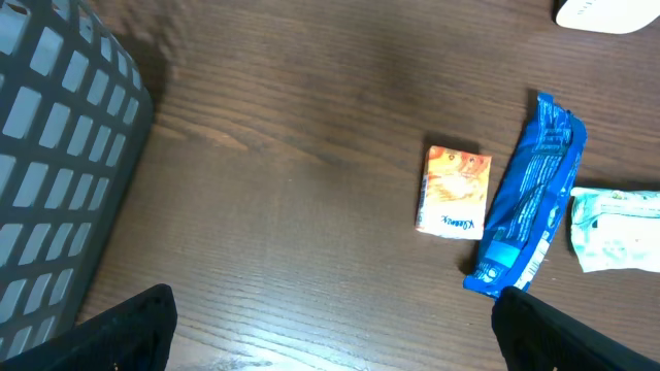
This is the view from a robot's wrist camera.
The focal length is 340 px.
What would the blue packet measure tip to tip?
Answer: I'd guess 178 mm.
I'd like the distance from the camera to the blue packet.
Answer: The camera is 285 mm from the blue packet.
